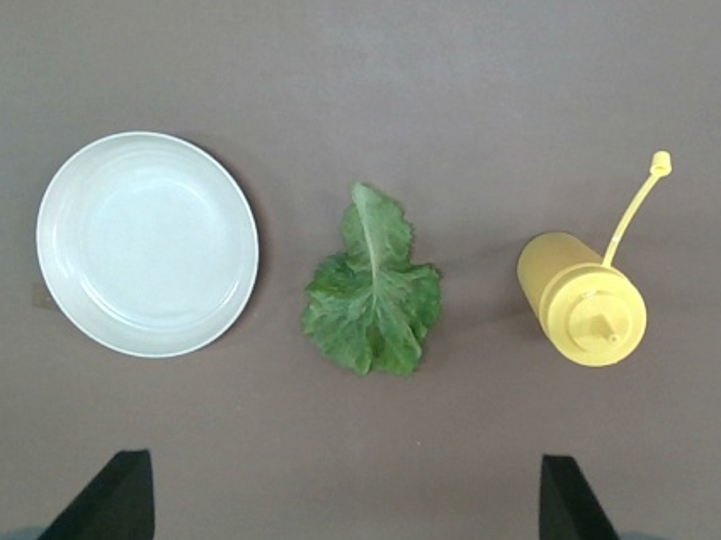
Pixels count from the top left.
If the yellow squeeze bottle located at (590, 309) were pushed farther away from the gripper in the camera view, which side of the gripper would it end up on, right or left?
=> right
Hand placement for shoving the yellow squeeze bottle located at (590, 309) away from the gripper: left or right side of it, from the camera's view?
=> left
